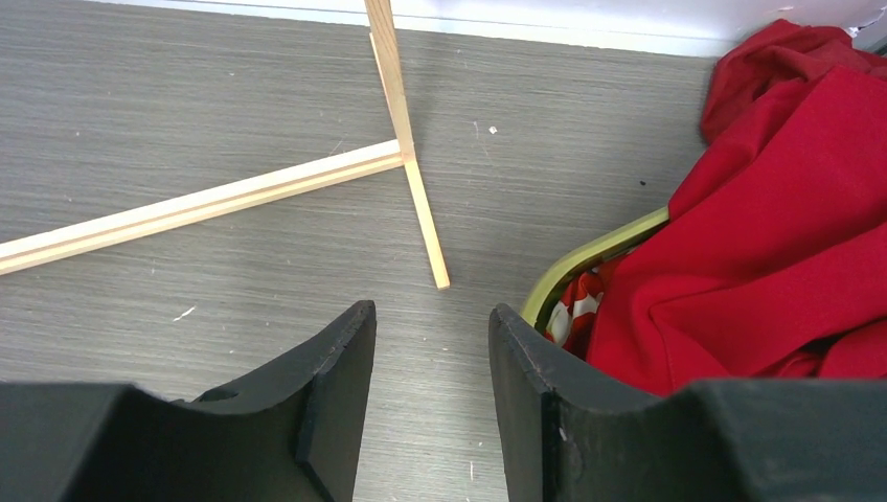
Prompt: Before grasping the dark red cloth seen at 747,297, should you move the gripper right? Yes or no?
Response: Yes

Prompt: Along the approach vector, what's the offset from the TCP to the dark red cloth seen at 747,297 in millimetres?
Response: 54

